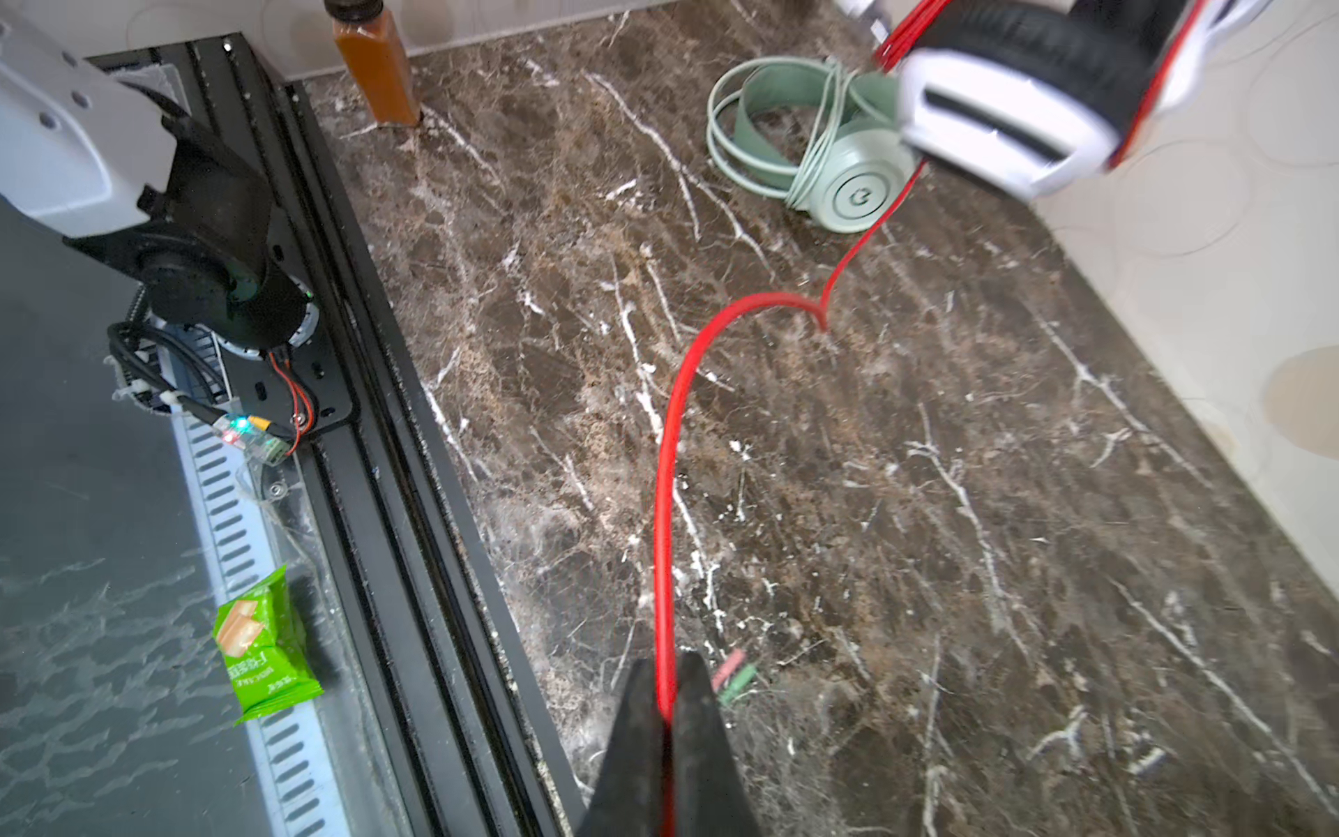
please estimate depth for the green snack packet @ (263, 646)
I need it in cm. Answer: about 29 cm
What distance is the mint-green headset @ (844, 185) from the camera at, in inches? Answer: about 18 in
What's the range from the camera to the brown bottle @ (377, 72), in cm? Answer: about 41 cm
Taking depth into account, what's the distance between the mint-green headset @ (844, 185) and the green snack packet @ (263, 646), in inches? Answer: about 22 in
